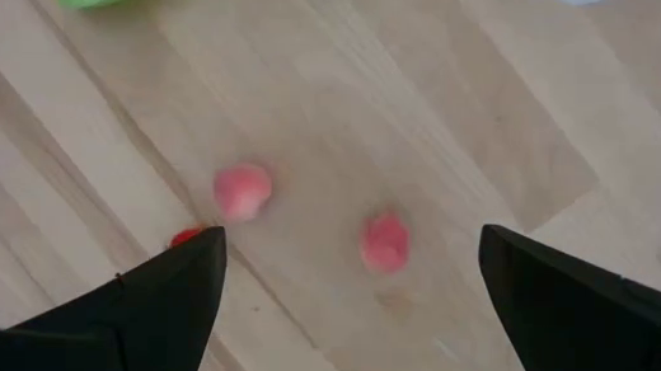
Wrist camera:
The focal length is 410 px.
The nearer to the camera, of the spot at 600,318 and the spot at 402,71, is the spot at 600,318.
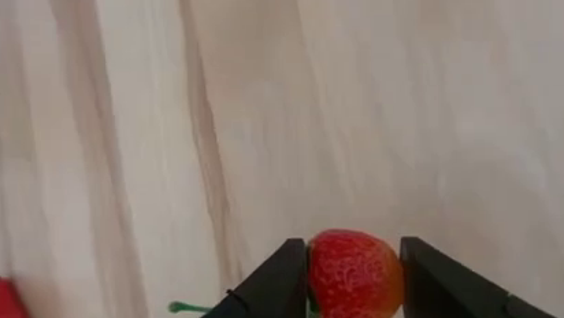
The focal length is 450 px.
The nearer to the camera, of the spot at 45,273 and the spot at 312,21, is the spot at 312,21.
